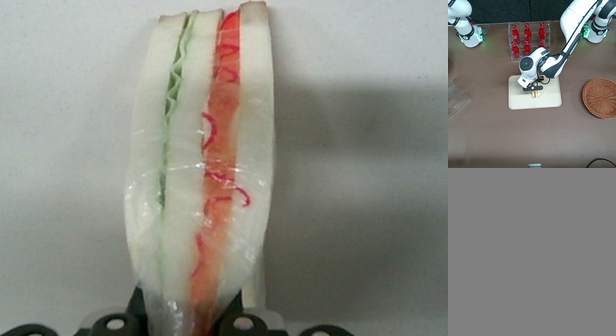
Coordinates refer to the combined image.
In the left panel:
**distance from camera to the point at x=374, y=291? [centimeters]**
23.3 cm

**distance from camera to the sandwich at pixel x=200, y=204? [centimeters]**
14.1 cm

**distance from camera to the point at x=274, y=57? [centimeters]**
20.0 cm

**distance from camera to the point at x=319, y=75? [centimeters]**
20.0 cm

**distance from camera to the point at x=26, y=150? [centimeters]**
22.9 cm

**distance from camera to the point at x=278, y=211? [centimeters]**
22.4 cm

